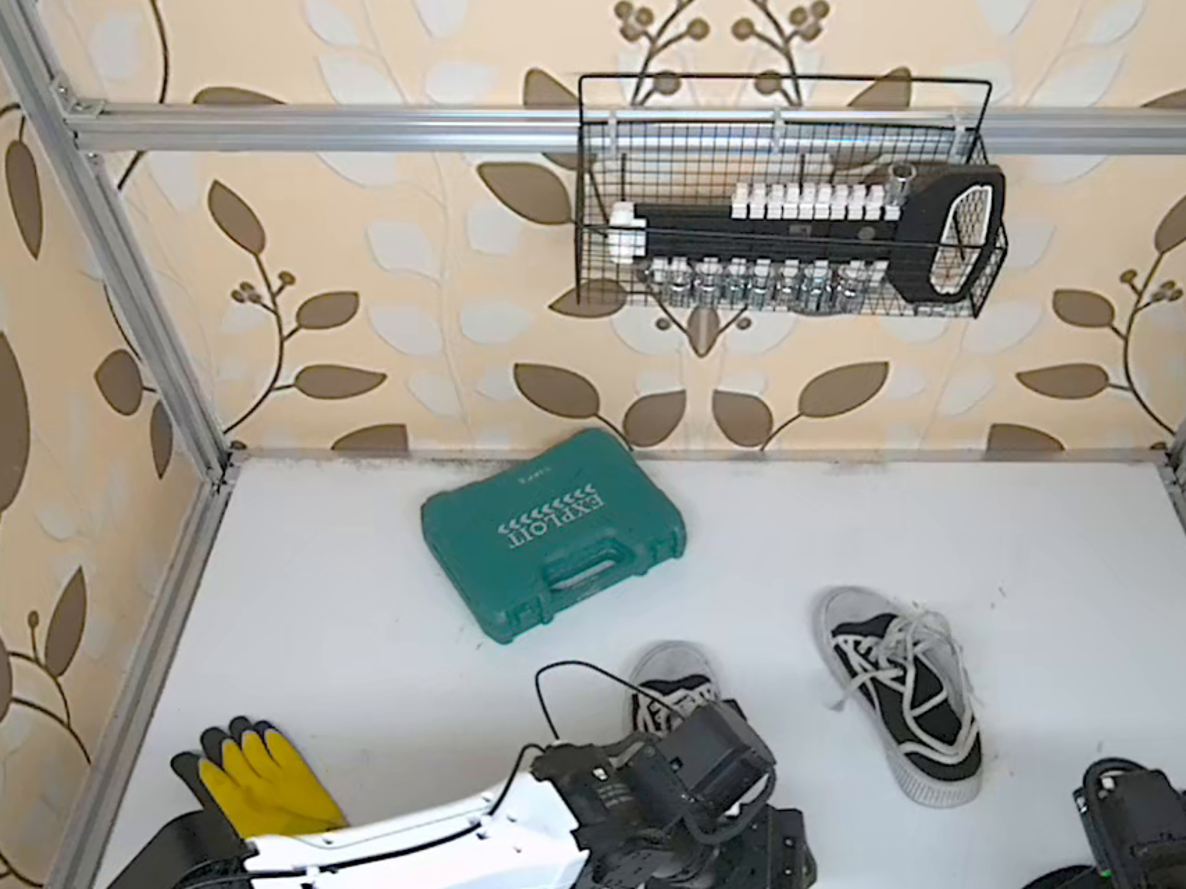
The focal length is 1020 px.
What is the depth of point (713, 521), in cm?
117.9
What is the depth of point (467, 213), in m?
1.018
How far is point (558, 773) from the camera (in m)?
0.594
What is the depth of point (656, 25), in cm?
87.9
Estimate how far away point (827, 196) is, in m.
0.828
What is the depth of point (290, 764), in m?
0.966
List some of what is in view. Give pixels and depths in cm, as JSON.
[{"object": "socket bit set in basket", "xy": [935, 231], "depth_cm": 85.3}, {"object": "green plastic tool case", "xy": [539, 534], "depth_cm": 108.9}]
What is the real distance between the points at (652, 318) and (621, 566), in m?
0.272
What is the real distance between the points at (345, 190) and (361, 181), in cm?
2.0
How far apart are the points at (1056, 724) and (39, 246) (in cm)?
106.0
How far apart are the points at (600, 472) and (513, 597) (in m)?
0.195
